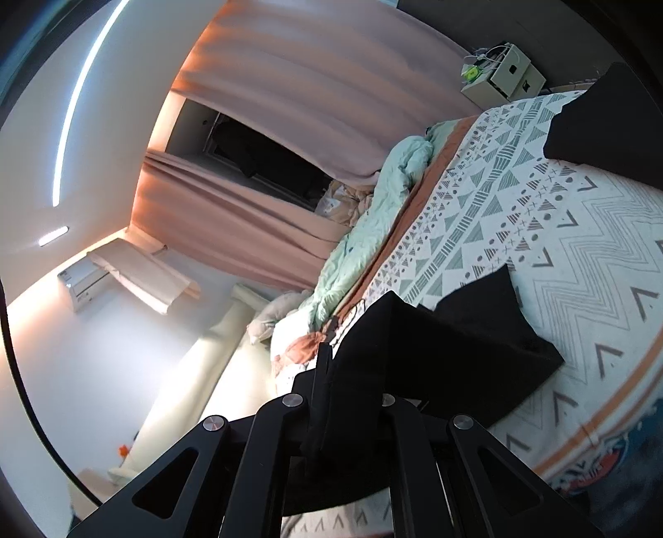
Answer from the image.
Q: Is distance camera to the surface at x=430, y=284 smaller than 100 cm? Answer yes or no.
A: Yes
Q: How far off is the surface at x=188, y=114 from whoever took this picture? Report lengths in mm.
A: The distance from the camera to the surface at x=188, y=114 is 1565 mm.
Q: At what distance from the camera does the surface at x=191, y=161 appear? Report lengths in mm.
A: The range from the camera to the surface at x=191, y=161 is 1833 mm.
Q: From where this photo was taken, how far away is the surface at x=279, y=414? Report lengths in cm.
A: Seen from the camera, the surface at x=279, y=414 lies at a depth of 7.0 cm.
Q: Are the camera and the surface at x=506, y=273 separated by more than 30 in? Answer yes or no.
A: No
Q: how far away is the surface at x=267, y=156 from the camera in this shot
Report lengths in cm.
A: The depth of the surface at x=267, y=156 is 183.7 cm.
